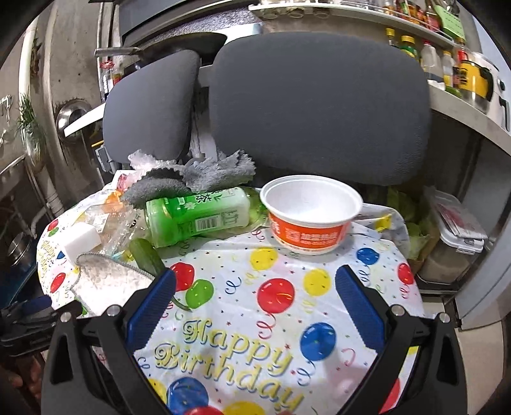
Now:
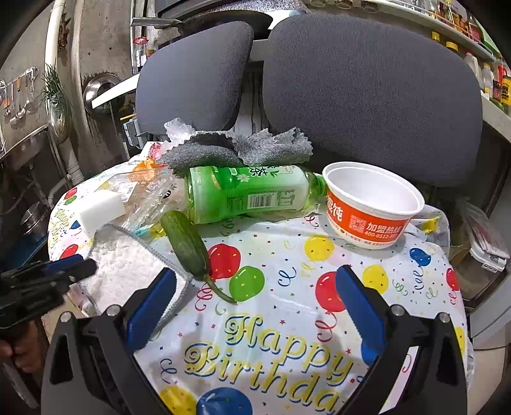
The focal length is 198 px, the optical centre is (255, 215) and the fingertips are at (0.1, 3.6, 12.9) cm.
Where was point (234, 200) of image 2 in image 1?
[184, 226]
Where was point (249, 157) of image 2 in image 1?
[196, 185]
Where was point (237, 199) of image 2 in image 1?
[186, 224]
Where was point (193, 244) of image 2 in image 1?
[153, 265]
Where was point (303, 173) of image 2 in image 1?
[244, 193]
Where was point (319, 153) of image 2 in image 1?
[265, 169]
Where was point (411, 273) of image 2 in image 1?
[357, 273]
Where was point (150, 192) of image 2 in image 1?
[119, 222]
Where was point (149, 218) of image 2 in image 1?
[120, 245]
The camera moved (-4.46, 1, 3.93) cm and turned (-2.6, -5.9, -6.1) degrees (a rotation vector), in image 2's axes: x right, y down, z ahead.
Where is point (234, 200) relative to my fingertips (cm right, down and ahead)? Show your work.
Match in image 1: (184, 226)
Lens distortion: too large to triangulate
Depth ≈ 21.6 cm
Right of the camera = (x − centre x) × depth ÷ focal length = (234 − 255) × 21.6 ÷ 198 = -2.3 cm
Down from the camera = (y − centre y) × depth ÷ focal length = (200 − 215) × 21.6 ÷ 198 = -1.6 cm
Offset = (right, down, depth) − fingertips = (-2.3, -1.6, 21.6) − (0.1, 3.6, 12.9) = (-2.4, -5.2, 8.7) cm
Between the fingers? no
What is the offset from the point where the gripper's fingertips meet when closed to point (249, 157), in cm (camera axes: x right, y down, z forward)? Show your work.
Match in image 1: (196, 185)
Lens distortion: too large to triangulate
Depth ≈ 24.7 cm
Right of the camera ≈ -0.8 cm
Down from the camera ≈ -7.4 cm
Offset = (right, down, depth) − fingertips = (-0.8, -7.4, 24.7) − (0.1, 3.6, 12.9) = (-0.9, -11.0, 11.8) cm
Between the fingers? no
